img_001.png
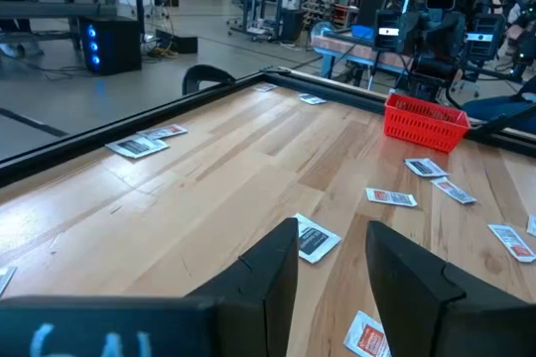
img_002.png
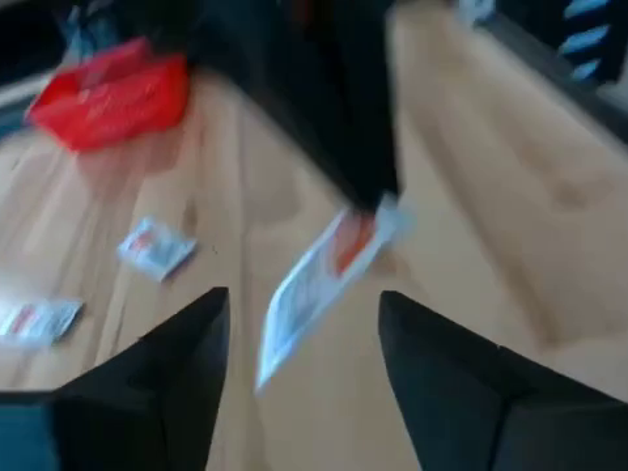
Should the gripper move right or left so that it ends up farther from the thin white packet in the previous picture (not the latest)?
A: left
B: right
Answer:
A
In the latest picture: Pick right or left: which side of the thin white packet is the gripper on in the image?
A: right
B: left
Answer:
A
